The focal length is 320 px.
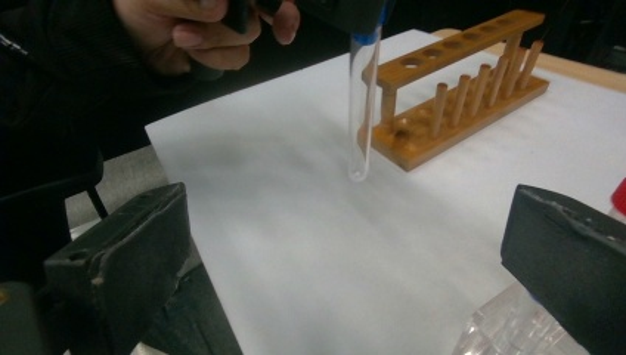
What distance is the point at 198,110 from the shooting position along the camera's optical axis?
1.513 feet

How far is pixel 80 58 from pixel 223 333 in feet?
0.750

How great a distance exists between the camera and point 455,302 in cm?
21.9

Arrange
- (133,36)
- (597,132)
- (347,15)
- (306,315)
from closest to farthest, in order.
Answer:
(347,15) < (133,36) < (306,315) < (597,132)

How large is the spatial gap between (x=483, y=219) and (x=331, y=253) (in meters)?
0.131

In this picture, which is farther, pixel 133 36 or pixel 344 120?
pixel 344 120

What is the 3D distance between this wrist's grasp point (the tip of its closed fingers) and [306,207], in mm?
188

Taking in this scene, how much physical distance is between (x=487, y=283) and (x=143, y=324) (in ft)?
0.757

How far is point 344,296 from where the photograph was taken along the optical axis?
23.0 centimetres

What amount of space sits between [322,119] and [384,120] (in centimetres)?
10.0

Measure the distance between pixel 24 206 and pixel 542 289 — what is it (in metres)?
0.384

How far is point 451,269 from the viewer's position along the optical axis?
0.237 m

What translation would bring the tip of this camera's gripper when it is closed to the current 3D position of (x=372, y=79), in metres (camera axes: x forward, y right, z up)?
(0.046, 0.021, 0.055)

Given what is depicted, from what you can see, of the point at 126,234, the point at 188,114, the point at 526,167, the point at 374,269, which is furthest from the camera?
the point at 188,114

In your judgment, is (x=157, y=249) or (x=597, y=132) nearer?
(x=157, y=249)

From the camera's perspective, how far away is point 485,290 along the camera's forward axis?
0.223 metres

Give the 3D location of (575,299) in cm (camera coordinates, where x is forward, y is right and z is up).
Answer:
(6.6, 5.4, -2.5)

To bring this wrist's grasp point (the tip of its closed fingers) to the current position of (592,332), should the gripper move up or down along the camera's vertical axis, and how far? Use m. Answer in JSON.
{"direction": "down", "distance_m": 0.024}

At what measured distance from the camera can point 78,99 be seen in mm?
242

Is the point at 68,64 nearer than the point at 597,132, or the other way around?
the point at 68,64

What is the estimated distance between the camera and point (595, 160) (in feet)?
1.001

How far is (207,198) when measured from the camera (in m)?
0.321

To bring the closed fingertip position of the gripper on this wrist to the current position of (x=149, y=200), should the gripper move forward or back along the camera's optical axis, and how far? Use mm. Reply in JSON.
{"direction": "back", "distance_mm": 37}

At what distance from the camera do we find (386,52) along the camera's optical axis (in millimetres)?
541

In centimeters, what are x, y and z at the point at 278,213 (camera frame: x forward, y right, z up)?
(29.7, -3.1, -3.4)

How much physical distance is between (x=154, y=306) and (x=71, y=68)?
211 mm

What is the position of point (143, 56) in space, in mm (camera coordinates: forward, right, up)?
(210, -111, 79)
